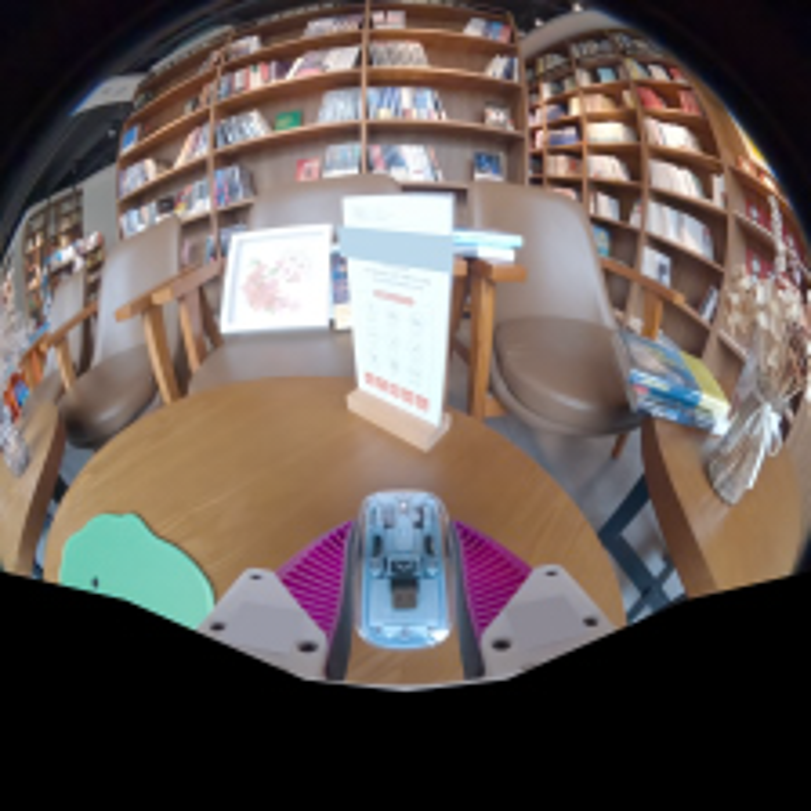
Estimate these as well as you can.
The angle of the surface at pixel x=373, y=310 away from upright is 1 deg.
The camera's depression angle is 38 deg.
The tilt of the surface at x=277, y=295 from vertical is 35 deg.
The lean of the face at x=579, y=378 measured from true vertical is 89 deg.
